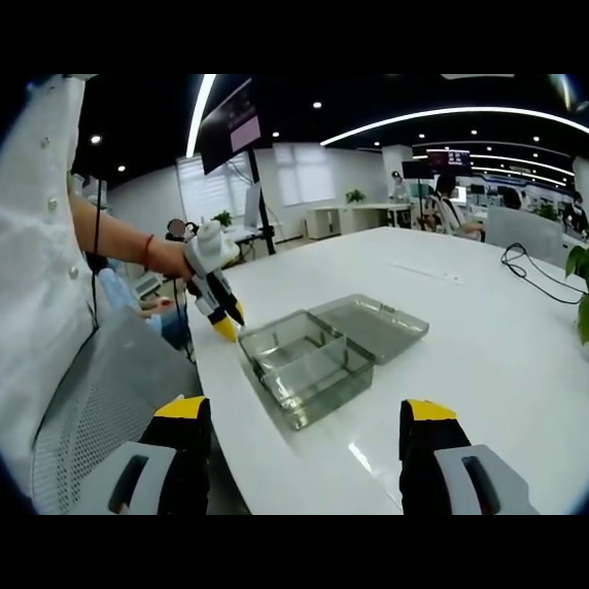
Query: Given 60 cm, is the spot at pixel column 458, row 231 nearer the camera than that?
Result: no
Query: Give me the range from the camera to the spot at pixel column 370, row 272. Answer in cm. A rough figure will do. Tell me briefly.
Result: Approximately 57 cm.
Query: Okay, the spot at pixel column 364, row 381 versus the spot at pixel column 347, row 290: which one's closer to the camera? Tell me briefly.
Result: The spot at pixel column 364, row 381.
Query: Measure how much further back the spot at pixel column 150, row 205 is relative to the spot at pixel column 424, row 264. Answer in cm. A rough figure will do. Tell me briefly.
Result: By about 337 cm.
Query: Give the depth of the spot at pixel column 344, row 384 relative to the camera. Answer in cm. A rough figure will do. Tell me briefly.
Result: Close to 20 cm.
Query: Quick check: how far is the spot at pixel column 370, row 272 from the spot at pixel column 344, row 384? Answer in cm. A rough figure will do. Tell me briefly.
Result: Just about 43 cm.
